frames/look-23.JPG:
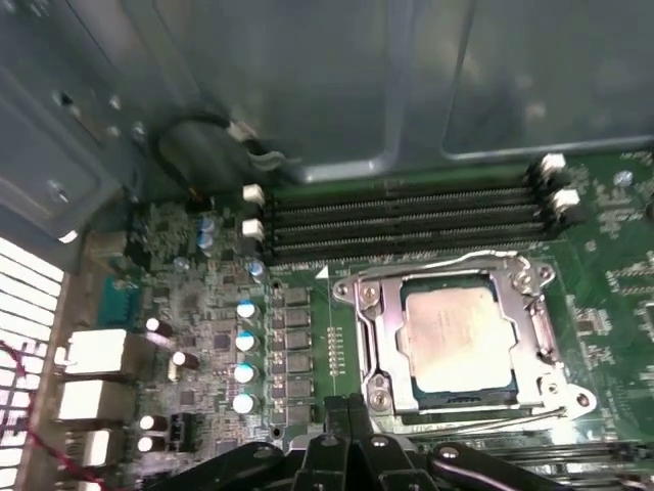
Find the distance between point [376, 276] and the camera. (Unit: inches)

around 7.5 inches

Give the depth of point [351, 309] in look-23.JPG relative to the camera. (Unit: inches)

around 7.4 inches

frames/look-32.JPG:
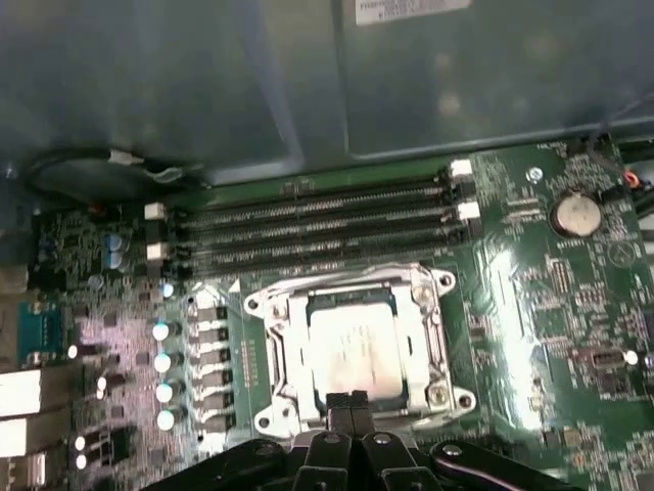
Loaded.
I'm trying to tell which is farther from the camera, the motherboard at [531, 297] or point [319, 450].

the motherboard at [531, 297]

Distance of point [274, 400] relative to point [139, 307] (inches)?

around 3.3 inches

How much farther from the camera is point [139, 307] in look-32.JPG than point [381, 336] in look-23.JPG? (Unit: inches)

1.1 inches

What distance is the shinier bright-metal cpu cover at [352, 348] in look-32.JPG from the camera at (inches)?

around 7.3 inches

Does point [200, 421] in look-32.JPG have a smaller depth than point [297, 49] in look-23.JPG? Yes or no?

no

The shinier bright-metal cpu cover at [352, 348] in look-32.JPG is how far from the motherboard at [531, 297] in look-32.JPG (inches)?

around 3.5 inches

